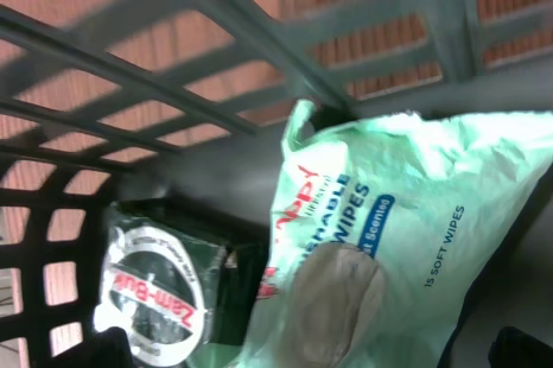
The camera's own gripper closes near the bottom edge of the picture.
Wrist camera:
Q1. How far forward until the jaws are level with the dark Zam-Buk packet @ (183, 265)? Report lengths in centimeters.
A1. 5.0 centimeters.

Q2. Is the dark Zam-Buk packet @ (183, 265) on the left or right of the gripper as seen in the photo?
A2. Left.

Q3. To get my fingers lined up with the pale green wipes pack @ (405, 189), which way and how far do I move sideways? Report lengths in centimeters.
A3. 2.7 centimeters to the right.

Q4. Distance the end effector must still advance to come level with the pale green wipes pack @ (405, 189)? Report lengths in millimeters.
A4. 26 millimeters.

